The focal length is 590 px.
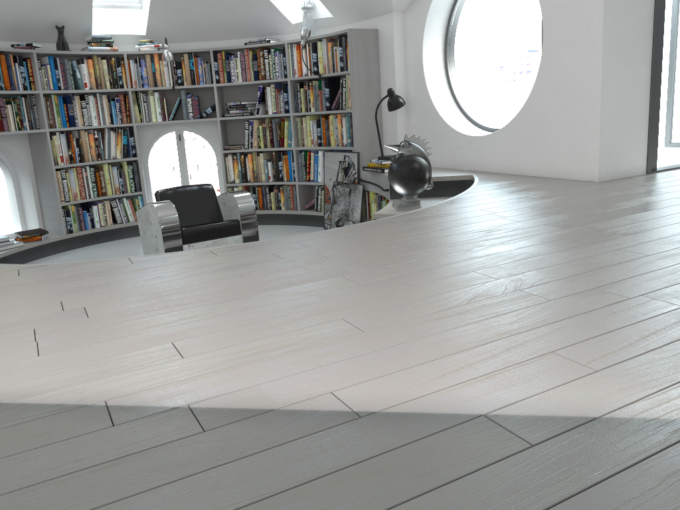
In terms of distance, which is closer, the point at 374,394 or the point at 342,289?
the point at 374,394

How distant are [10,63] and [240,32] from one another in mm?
2423

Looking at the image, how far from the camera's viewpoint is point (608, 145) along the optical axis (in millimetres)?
4068

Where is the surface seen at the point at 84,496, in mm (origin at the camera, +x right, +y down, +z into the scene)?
(-430, 436, 990)

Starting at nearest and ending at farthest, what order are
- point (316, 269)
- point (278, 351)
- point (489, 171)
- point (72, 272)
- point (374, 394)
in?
point (374, 394) → point (278, 351) → point (316, 269) → point (72, 272) → point (489, 171)

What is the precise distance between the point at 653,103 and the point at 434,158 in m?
1.97

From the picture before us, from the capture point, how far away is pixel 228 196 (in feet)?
16.6

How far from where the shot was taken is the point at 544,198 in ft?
11.6

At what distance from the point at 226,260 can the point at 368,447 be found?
1578mm

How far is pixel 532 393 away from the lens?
1237 mm

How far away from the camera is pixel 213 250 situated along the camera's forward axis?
2753mm

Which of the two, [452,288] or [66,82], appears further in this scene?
[66,82]

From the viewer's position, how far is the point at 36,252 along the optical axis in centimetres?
593

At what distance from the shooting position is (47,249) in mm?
6054

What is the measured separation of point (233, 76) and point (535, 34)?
28.7 meters

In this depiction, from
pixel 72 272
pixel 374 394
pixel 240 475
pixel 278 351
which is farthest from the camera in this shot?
pixel 72 272

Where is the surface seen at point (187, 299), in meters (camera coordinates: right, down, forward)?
(-0.52, 0.21, 2.02)

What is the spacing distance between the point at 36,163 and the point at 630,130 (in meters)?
5.63

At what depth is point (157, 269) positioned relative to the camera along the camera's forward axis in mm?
2462

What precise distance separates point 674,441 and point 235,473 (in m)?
0.77

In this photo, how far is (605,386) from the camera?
4.09 feet

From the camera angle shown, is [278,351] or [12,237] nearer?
[278,351]

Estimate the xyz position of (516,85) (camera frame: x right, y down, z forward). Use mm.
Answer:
(6948, -5968, 23110)
